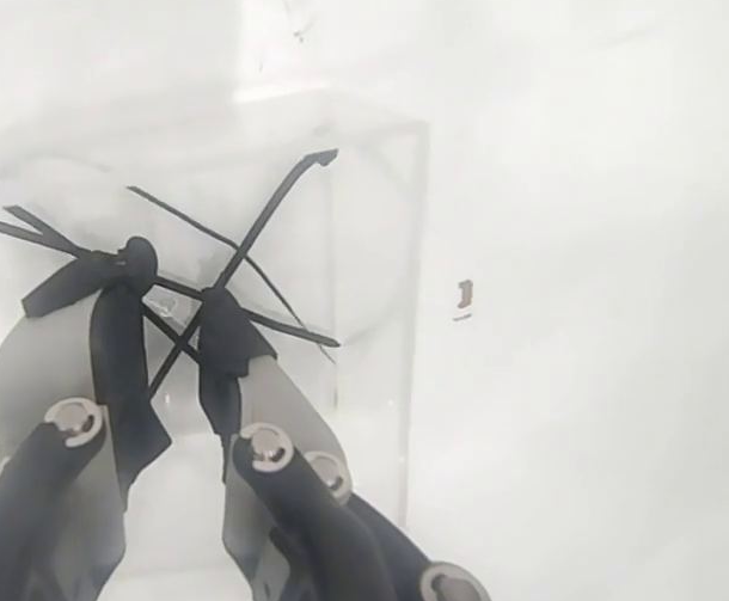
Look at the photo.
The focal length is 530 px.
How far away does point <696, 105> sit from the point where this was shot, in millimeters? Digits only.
151
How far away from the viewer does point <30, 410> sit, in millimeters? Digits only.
87
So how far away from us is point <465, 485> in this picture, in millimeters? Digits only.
192
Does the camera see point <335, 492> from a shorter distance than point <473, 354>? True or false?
True
